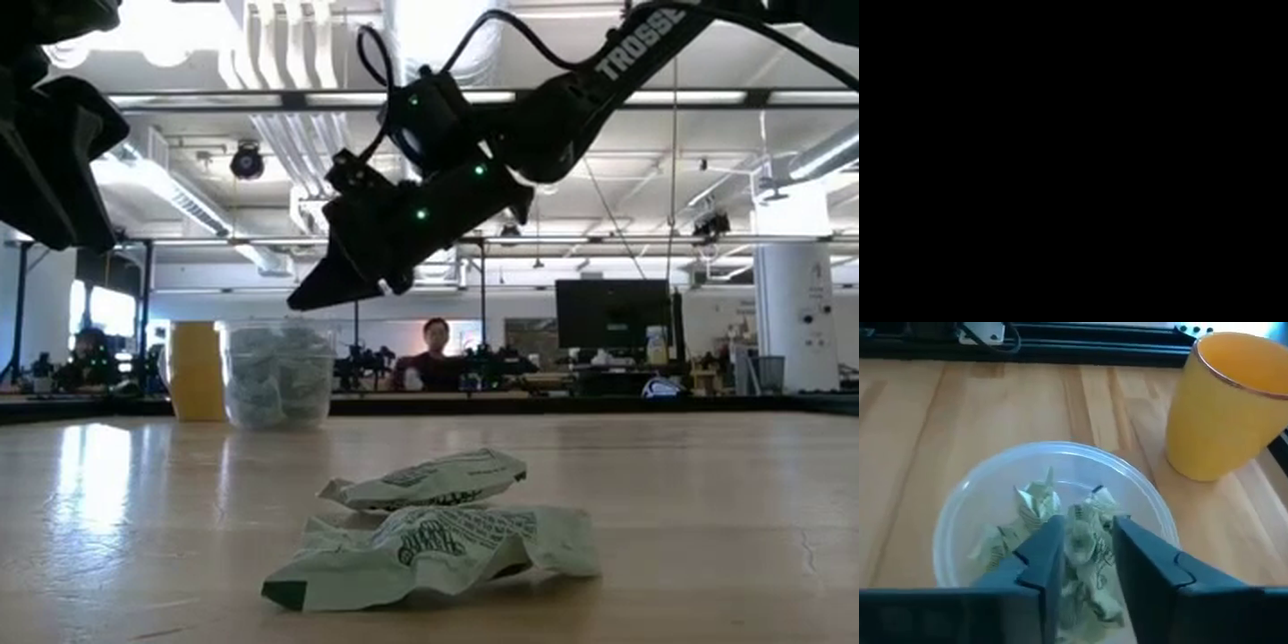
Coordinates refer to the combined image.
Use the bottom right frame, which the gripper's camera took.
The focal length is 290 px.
- What's the camera's distance to the orange cup @ (1234, 407), in centimetres? Tell me briefly.
- Estimated at 19.1 centimeters.
- how wide would u say the orange cup @ (1234, 407) is
(Unit: centimetres) Tell me briefly.
- 8.0 centimeters
- What's the z-distance of the Stevia sachet @ (1078, 541) from the camera, in centimetres? Tell me briefly.
- 13.4 centimeters.
- Quick check: how far is the orange cup @ (1234, 407) from the Stevia sachet @ (1078, 541), in centimetres? Tell me briefly.
- 14.2 centimeters or so.
